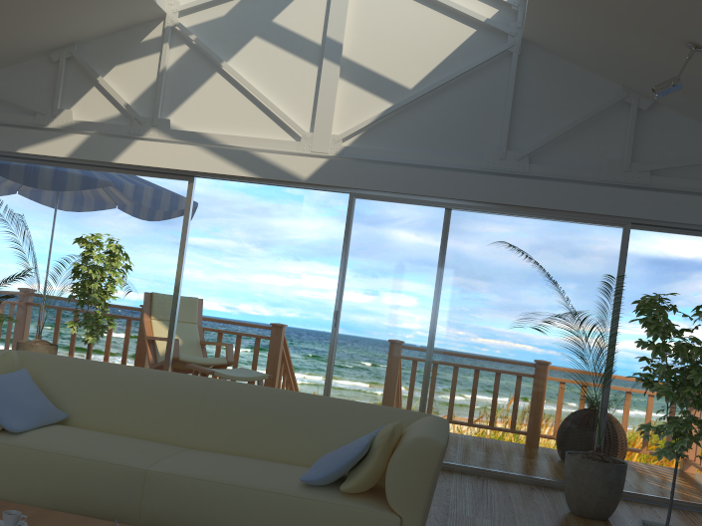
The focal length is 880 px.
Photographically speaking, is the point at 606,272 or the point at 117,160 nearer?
the point at 606,272

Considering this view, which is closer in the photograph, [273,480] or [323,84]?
[273,480]

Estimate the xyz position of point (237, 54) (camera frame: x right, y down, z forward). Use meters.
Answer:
(-0.91, -1.66, 7.03)

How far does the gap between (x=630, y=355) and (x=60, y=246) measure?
14.9ft

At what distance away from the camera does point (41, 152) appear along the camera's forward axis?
7113 millimetres

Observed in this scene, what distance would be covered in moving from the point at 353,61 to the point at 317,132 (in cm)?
63

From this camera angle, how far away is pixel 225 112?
276 inches

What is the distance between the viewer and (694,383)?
4.29m

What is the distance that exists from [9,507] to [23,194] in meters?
4.53

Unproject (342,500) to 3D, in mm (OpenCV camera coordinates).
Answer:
(-37, 966, 3575)

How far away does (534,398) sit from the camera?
653 cm

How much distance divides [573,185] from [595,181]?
0.54ft

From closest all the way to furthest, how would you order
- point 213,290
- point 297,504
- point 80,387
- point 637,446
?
point 297,504
point 80,387
point 637,446
point 213,290

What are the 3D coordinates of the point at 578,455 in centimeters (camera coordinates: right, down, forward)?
(143, 122, 564)

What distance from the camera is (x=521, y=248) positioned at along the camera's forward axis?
661 cm

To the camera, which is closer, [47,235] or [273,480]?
[273,480]

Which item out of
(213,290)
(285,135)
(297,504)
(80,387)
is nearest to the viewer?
(297,504)

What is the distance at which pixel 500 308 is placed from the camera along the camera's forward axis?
21.7 ft

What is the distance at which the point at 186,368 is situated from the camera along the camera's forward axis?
26.8 feet

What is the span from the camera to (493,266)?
663 centimetres

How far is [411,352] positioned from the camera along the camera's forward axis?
6670 mm

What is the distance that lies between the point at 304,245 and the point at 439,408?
711cm

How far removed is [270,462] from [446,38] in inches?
156
